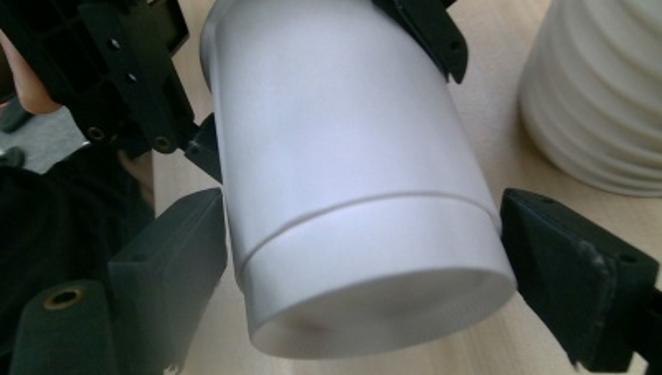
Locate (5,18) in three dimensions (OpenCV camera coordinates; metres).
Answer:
(-0.083, -0.043, 0.090)

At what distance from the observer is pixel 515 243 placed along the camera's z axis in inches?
3.39

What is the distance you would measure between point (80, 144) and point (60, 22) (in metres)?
1.102

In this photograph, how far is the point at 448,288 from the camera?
0.248ft

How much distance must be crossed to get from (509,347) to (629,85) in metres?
0.102

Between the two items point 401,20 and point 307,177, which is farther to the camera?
point 401,20

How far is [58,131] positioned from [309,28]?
123.9 centimetres

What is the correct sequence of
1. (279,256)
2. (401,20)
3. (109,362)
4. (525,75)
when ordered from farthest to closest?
(525,75) → (401,20) → (279,256) → (109,362)

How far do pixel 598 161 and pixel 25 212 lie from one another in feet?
1.176

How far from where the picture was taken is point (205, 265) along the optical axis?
0.079 metres

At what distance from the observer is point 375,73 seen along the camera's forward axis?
0.084 m

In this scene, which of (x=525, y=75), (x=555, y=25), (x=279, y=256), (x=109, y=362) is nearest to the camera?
(x=109, y=362)

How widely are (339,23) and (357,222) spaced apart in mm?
52

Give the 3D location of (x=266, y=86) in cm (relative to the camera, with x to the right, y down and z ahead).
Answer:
(-1.6, -2.5, 8.7)

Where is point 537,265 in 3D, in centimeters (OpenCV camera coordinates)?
(4.6, 1.7, 8.0)

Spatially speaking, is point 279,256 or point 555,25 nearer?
point 279,256

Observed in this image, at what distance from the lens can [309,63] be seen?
0.280 ft

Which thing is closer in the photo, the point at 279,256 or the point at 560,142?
the point at 279,256

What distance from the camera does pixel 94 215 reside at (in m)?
0.279

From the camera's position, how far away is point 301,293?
0.223 feet

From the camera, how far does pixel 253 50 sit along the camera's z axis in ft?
0.308

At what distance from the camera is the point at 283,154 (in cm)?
7.9

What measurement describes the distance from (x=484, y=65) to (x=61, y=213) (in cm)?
30.8
